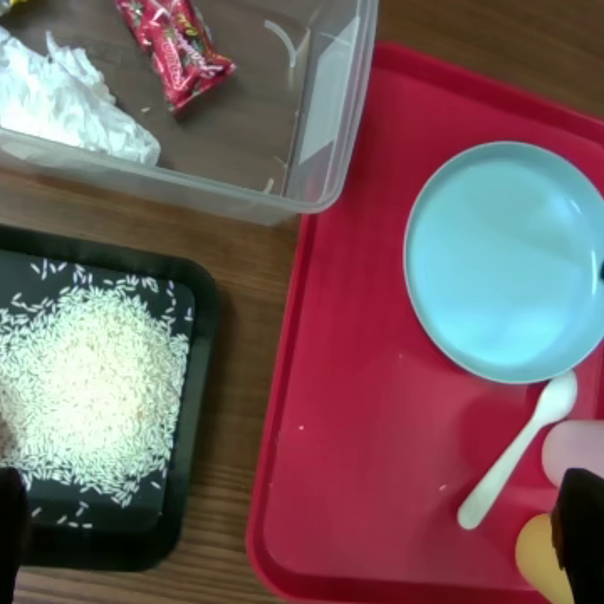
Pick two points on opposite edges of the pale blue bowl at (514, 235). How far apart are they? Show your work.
Physical size ~ 18.7 cm
Edge pixels: (512, 143), (512, 383)
Size in the image = 383 - 143 = 240 px
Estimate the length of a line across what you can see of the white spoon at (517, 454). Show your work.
Physical size ~ 15.0 cm
Edge pixels: (466, 527), (574, 375)
Size in the image = sqrt((574 - 466)**2 + (527 - 375)**2) = 186 px
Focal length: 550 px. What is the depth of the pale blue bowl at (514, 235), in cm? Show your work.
Depth = focal length * physical size / size in the image = 550 * 18.7 / 240 = 42.9 cm
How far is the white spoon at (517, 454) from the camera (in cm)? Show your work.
Depth = focal length * physical size / size in the image = 550 * 15.0 / 186 = 44.4 cm
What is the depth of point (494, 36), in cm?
45.8
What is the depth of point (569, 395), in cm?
43.8
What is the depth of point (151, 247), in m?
0.367
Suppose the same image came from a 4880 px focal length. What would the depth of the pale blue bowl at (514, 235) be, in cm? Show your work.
Depth = focal length * physical size / size in the image = 4880 * 18.7 / 240 = 380.2 cm
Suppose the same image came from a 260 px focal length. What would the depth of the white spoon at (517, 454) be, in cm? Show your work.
Depth = focal length * physical size / size in the image = 260 * 15.0 / 186 = 21.0 cm
